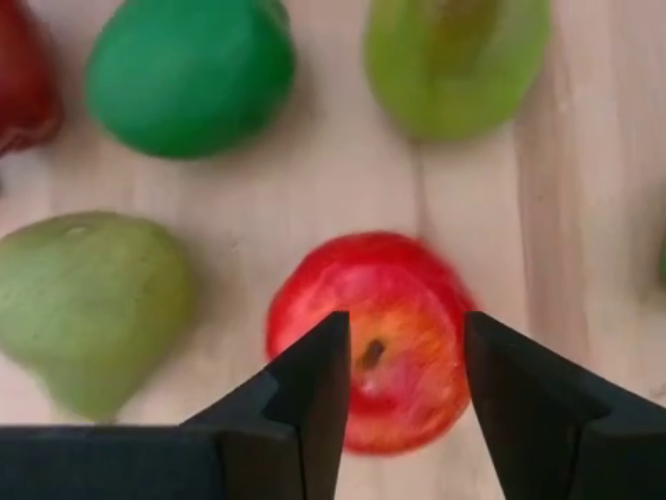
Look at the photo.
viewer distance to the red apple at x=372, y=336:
0.14 m
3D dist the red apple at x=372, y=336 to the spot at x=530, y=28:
0.12 m
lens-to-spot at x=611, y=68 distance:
0.19 m
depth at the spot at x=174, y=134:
0.18 m
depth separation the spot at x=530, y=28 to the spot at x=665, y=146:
0.03 m
